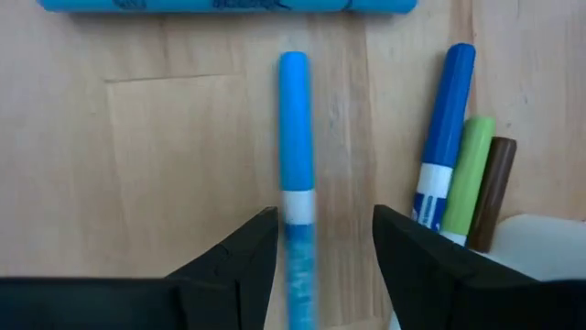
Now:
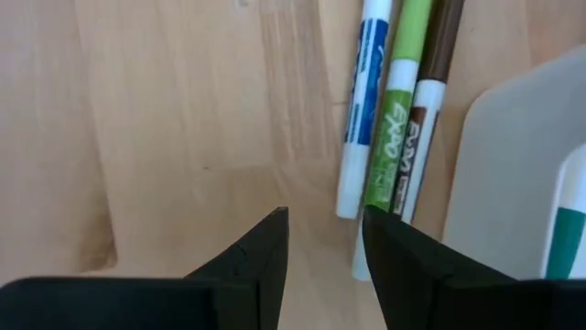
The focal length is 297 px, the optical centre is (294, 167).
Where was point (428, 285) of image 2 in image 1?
on the gripper
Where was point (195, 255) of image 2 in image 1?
out of view
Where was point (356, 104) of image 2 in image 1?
hidden
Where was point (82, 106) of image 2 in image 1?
hidden
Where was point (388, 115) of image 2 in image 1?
hidden
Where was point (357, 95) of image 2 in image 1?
hidden
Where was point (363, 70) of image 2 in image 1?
hidden
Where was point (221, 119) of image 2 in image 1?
hidden
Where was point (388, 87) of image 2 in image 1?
hidden
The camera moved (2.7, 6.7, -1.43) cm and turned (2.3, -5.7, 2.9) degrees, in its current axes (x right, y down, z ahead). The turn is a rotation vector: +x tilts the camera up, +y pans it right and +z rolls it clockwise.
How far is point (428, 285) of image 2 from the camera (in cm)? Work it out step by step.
Match in image 1: it moves with the camera, so can't triangulate
Depth by eye ≈ 6.2 cm
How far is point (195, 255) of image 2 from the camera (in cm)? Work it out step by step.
Match in image 1: out of view, so can't triangulate
Depth by eye ≈ 11.9 cm
